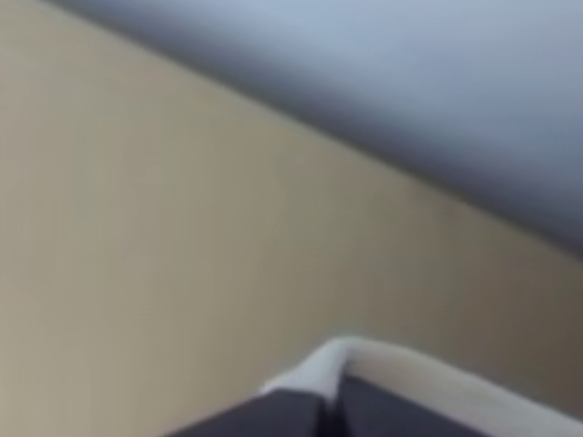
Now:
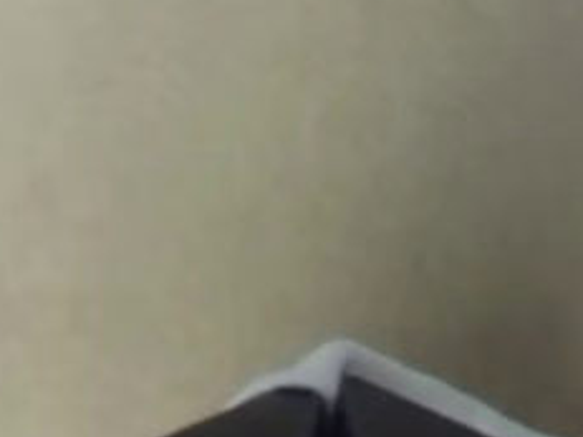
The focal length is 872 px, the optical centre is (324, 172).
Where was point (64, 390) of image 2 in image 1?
out of view
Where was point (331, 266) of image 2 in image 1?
out of view
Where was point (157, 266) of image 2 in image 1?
out of view
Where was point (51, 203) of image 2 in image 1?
out of view
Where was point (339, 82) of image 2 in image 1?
out of view
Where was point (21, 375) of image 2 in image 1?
out of view
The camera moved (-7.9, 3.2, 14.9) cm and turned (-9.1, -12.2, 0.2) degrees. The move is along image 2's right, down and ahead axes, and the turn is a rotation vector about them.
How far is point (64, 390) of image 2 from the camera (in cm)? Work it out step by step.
Same point in image 1: out of view, so can't triangulate
Depth ~ 15.8 cm
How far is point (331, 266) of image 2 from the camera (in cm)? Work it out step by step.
Same point in image 1: out of view, so can't triangulate
Depth ~ 19.5 cm
